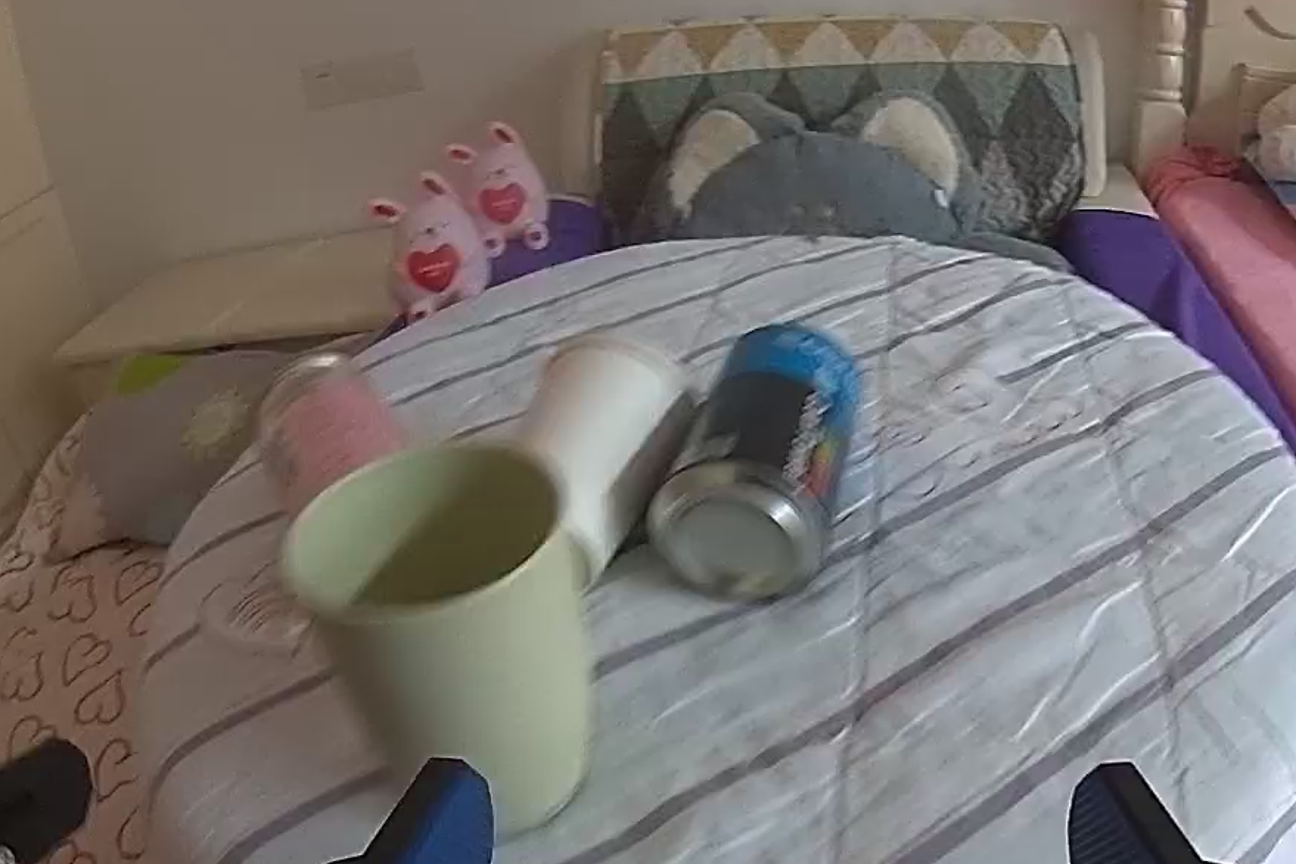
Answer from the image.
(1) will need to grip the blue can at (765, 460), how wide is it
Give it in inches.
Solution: approximately 2.3 in
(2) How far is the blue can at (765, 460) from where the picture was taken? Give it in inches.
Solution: approximately 12.2 in
